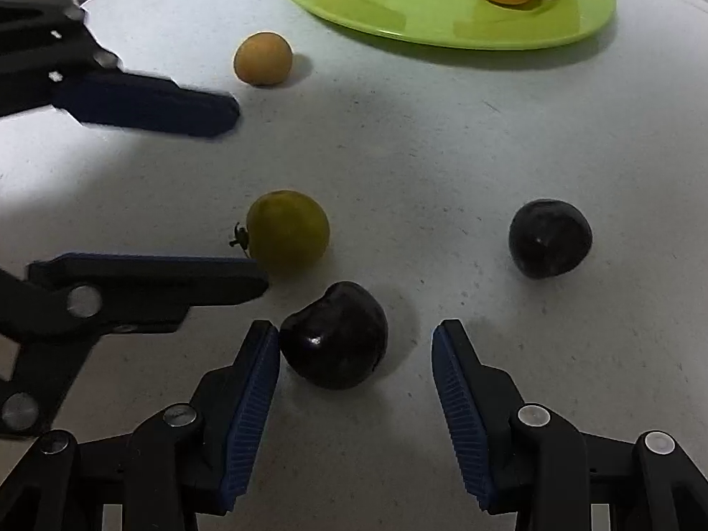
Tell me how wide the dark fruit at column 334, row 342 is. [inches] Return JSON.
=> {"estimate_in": 1.2}
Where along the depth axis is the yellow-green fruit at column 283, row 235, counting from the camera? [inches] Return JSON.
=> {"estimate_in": 5.3}
